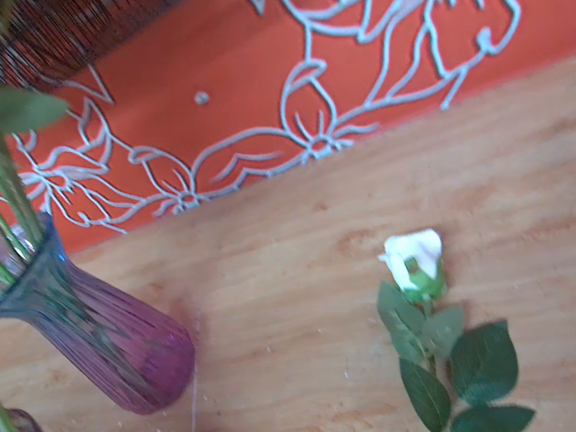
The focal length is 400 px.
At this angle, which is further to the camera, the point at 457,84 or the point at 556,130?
the point at 457,84

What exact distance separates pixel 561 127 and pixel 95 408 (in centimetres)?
58.8

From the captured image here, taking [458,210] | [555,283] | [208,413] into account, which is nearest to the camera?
[555,283]

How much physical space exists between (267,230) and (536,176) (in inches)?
11.21

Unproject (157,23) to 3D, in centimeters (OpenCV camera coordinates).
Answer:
(-15.9, -21.4, 48.5)

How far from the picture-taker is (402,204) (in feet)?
1.514

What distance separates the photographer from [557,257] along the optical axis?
1.174ft

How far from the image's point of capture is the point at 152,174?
2.086 ft

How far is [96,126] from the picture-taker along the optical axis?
577 millimetres

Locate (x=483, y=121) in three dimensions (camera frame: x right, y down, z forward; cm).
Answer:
(20.9, -9.4, 48.6)

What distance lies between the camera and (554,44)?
0.501 meters

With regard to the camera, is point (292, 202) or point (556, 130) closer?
point (556, 130)

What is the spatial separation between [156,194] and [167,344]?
0.319 meters

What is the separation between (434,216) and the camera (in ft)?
1.422

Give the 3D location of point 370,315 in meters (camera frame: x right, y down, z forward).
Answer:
(0.076, 0.090, 0.392)

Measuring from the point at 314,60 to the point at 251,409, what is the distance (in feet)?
1.259

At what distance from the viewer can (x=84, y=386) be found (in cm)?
49.3

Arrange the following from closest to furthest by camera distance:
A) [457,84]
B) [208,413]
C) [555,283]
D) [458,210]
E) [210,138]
1. [555,283]
2. [208,413]
3. [458,210]
4. [457,84]
5. [210,138]

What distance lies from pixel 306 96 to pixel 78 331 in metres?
0.383

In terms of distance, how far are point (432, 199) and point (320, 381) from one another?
0.701 ft

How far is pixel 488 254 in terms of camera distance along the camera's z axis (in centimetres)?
38.3

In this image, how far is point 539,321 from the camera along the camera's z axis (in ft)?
1.085

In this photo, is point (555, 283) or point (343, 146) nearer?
point (555, 283)
